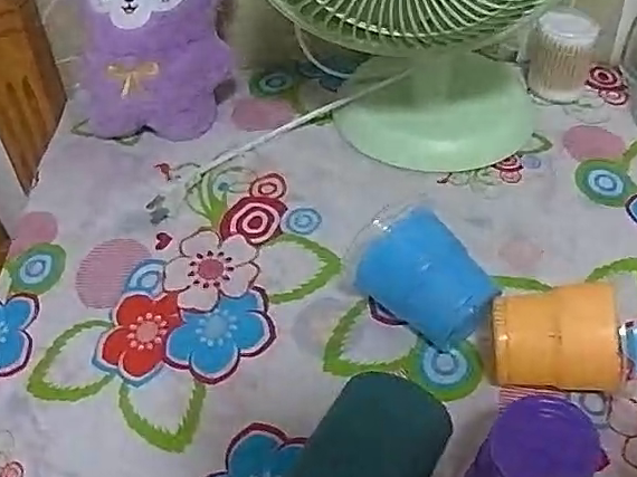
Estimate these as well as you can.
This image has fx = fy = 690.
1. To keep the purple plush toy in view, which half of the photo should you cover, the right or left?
right
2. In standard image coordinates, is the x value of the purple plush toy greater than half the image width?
no
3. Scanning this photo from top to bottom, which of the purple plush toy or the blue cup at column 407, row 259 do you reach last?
the blue cup
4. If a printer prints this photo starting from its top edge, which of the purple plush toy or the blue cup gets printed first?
the purple plush toy
